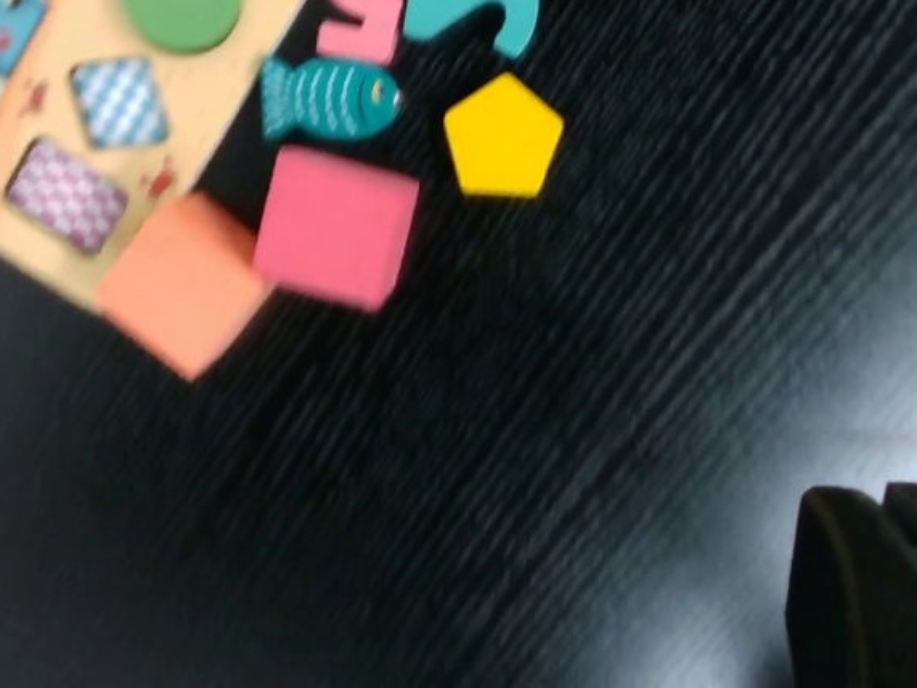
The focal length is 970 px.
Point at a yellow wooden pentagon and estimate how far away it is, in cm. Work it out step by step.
Pixel: (503, 135)
Edge pixels: (499, 195), (506, 73)
Span in pixels = sqrt((506 - 499)^2 + (195 - 73)^2) = 122 px
True span: about 3.4 cm
Depth = focal length * true span / span in pixels = 970 * 3.4 / 122 = 27.0 cm
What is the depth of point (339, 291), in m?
0.275
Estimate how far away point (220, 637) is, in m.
0.303
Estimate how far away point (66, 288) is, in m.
0.290
